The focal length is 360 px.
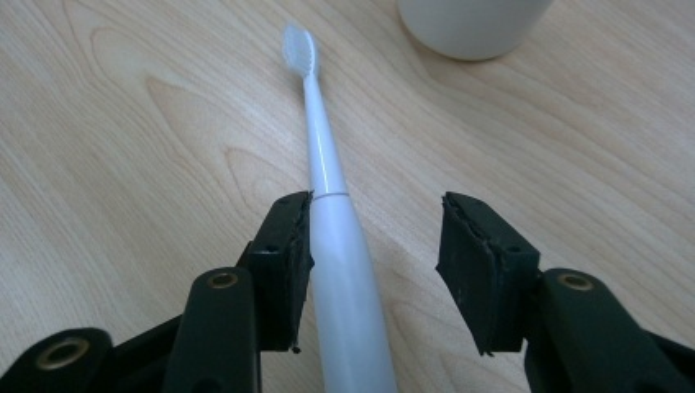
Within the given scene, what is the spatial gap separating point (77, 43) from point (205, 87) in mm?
71

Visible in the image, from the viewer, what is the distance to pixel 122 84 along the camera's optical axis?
170 mm

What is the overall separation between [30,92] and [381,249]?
18.1cm

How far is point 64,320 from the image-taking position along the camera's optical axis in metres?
0.141

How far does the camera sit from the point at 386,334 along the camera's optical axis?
0.130 meters

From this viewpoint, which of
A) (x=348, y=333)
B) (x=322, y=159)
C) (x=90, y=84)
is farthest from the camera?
(x=90, y=84)

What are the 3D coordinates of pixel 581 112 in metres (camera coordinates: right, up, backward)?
(0.112, 0.040, -0.169)

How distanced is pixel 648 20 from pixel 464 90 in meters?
0.108

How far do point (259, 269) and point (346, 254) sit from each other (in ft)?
0.208

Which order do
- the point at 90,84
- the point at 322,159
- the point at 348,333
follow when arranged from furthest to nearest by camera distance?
1. the point at 90,84
2. the point at 322,159
3. the point at 348,333

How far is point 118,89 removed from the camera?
0.556 ft

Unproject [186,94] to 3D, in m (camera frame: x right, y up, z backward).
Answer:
(-0.077, 0.049, -0.169)

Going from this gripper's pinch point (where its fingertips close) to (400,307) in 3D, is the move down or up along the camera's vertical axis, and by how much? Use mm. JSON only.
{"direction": "down", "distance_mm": 38}

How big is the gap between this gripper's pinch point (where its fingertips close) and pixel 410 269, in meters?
0.046

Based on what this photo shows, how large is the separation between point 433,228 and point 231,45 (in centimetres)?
13.2

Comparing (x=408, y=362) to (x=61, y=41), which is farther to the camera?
(x=61, y=41)

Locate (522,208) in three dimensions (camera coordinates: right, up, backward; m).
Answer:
(0.077, -0.006, -0.155)

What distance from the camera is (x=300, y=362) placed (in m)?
0.138

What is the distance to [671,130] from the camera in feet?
0.547

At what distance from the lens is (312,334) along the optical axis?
0.140 m

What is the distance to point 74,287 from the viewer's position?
0.144 metres

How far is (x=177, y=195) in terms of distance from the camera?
0.155 metres

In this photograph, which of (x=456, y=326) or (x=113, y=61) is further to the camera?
(x=113, y=61)

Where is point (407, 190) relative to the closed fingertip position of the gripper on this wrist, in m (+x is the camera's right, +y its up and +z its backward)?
(0.018, 0.009, -0.045)

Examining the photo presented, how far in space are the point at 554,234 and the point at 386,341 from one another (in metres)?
0.087

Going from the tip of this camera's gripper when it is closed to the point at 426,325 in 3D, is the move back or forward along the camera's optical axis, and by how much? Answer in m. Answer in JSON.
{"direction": "forward", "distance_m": 0.030}

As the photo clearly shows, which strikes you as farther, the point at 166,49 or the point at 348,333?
the point at 166,49
